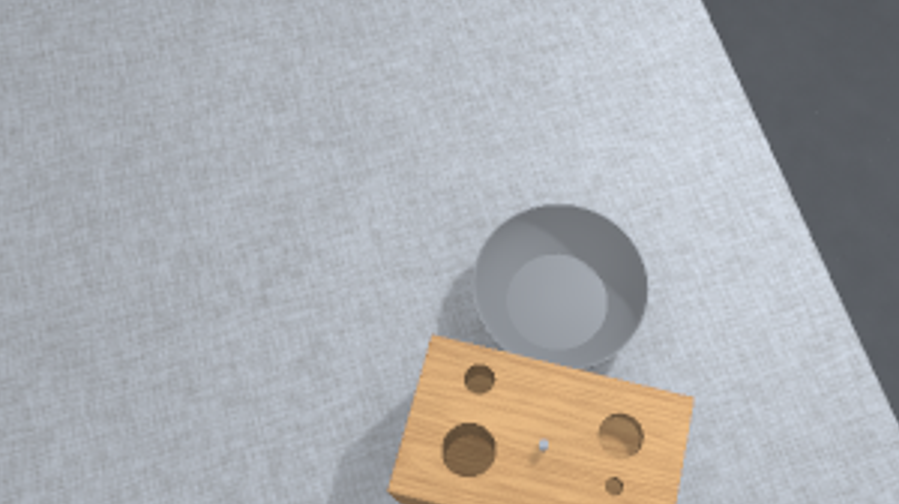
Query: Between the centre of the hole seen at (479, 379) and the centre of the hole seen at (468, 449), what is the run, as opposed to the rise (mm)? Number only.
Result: 34
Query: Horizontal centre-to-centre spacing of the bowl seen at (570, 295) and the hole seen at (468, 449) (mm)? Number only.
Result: 107
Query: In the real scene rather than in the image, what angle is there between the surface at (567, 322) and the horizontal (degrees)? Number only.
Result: 0
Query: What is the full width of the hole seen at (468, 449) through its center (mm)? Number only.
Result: 26
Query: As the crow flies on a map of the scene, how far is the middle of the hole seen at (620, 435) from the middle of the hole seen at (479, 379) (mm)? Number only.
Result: 72
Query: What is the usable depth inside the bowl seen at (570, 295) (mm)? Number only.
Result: 27
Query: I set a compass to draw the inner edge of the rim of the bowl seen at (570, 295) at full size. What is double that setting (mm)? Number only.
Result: 95
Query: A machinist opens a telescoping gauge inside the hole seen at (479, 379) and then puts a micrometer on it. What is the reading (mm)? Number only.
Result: 15
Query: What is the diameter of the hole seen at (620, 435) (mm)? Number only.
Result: 22
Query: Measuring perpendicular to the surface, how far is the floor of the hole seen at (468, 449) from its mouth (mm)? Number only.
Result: 35
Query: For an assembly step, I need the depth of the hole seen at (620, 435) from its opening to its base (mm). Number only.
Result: 11
